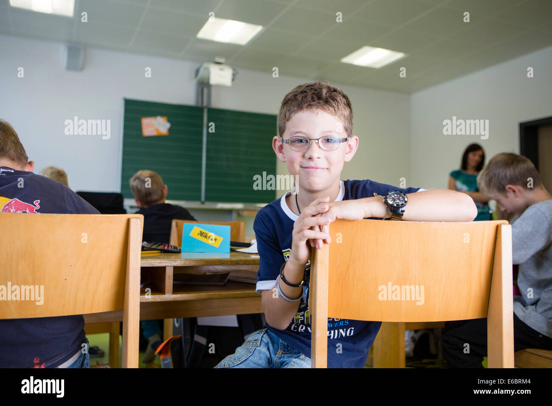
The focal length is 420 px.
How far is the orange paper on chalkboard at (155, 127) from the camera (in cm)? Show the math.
Opposite edges: (141, 126), (170, 126)
True size ≈ 35.0 cm
Apparent size = 170 − 141 = 29 px
Distance from the camera = focal length × true size ÷ apparent size = 420 × 35.0 ÷ 29 = 506.9 cm
